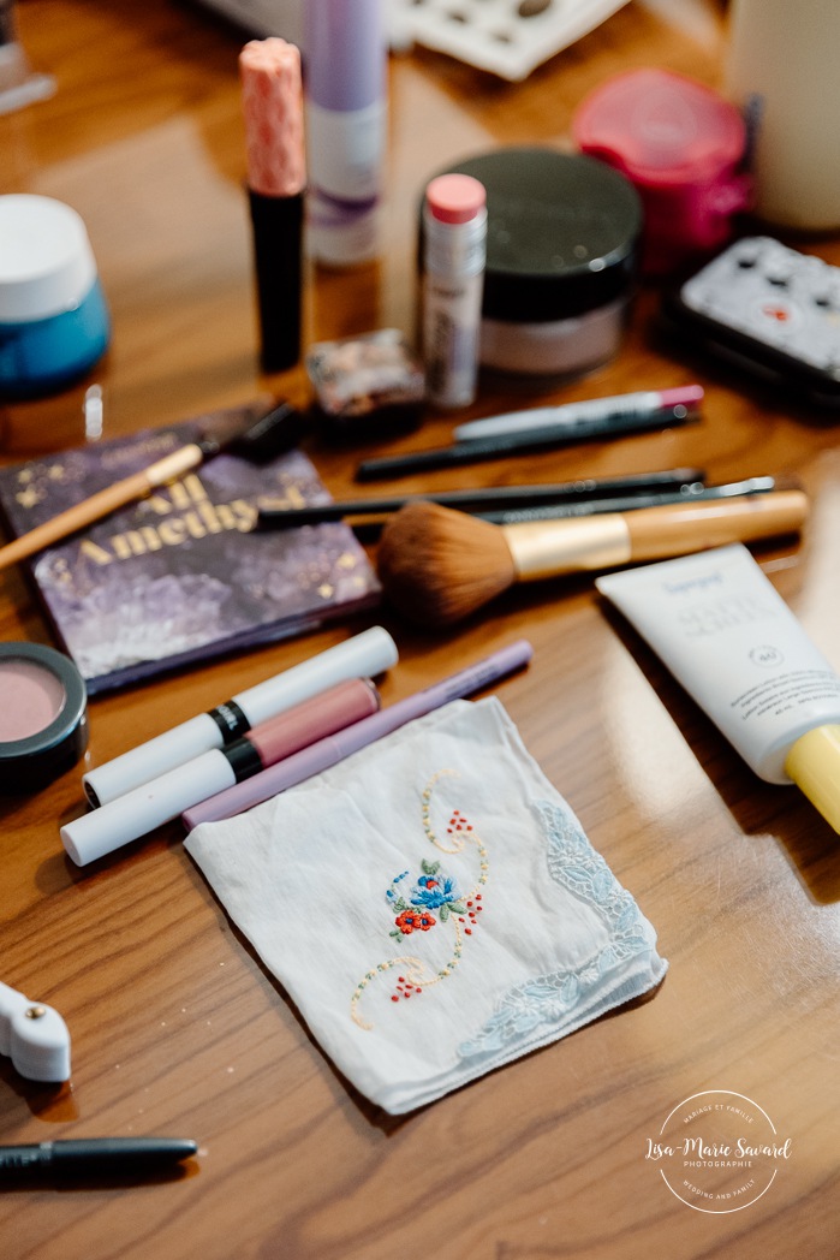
The white tube with pink cap located at (x=453, y=287) lies at a distance from pixel (x=394, y=552) of about 10.0 cm.
The distance from the camera to the lavender makeup pencil located at (x=356, y=737) is 61.1 cm.
The distance from the camera to the makeup brush located at (x=532, y=551) comes out to 65.5 cm.
The makeup brush located at (x=532, y=551) and the lavender makeup pencil located at (x=356, y=737) are 9.0 cm apart.
The white tube with pink cap located at (x=453, y=287) is at a depth of 68.0 cm.
